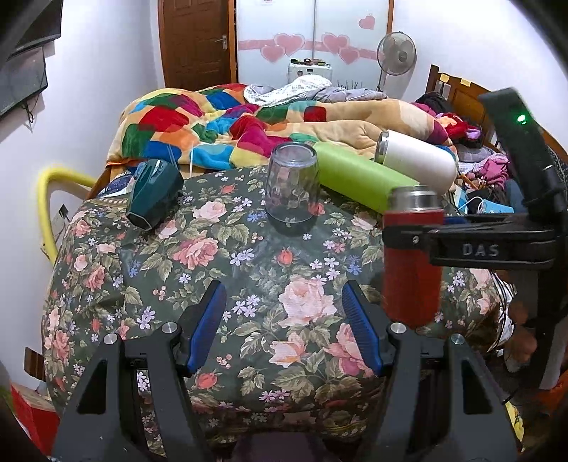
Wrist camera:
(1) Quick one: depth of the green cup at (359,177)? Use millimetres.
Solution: 274 mm
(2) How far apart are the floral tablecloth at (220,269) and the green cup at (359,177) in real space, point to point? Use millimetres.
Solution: 210 mm
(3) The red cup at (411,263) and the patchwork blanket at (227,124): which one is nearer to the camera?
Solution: the red cup
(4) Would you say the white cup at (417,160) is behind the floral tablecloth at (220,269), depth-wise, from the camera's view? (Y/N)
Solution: Y
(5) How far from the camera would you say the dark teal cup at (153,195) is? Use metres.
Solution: 0.254 m
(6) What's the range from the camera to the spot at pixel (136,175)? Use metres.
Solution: 0.516 m
